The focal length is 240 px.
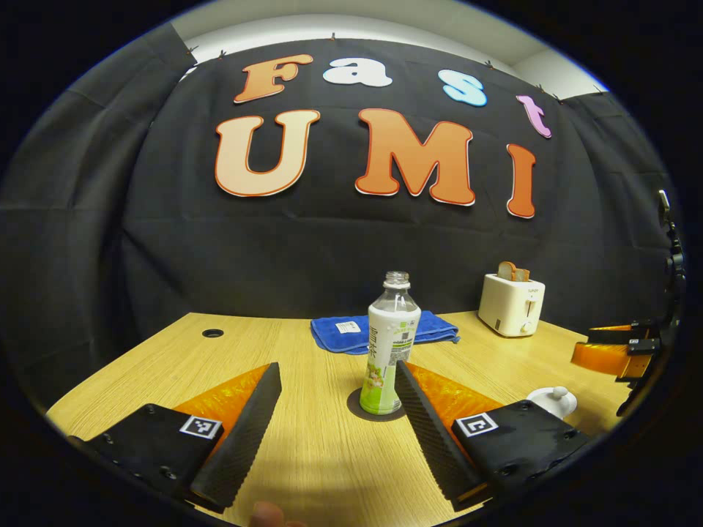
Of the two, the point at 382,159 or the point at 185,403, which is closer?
the point at 185,403

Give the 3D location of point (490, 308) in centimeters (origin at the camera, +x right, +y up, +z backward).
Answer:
(40.5, -14.4, -58.3)

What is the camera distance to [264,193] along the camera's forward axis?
0.547 metres

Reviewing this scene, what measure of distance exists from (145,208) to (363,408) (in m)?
0.816

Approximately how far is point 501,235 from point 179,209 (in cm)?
98.8

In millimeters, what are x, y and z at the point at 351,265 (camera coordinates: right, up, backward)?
(1, -5, -617)

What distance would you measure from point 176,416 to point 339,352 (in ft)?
1.401

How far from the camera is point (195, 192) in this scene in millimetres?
522

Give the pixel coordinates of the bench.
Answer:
(305, 454)

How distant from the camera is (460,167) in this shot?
0.577m

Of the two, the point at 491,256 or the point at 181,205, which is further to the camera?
the point at 491,256

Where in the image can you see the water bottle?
[389, 344]

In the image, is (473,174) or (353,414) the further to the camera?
(473,174)

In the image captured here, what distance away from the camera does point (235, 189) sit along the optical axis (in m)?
0.536

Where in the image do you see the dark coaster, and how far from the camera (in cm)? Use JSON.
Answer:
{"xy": [355, 407], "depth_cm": 27.5}

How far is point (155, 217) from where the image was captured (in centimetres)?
51.0

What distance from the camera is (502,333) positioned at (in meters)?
0.499

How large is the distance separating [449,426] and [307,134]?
66.8 cm

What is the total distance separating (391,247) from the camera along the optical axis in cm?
62.0

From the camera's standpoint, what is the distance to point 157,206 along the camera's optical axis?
50.7 centimetres
